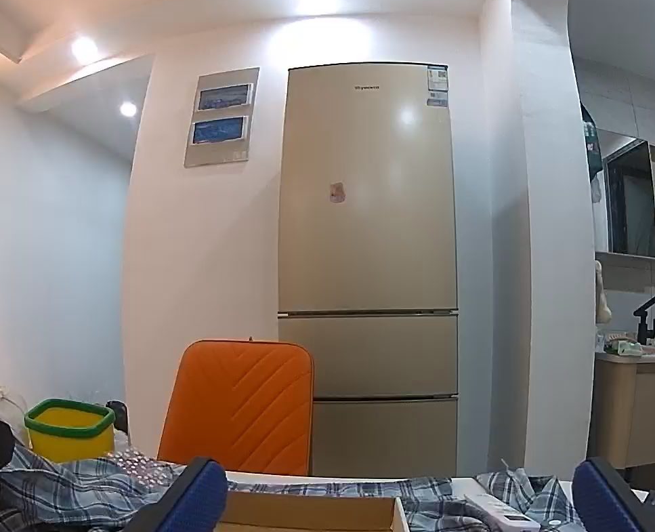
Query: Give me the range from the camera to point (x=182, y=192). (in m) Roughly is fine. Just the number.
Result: 1.86
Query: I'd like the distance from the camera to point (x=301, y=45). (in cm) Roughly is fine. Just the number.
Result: 188
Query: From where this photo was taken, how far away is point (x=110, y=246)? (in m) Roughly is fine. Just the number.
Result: 3.32
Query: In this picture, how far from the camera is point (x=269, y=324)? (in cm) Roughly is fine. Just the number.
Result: 174
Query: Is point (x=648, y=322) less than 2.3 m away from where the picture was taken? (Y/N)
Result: Y
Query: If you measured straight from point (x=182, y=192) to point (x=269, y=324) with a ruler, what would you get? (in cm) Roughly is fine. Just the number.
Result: 75
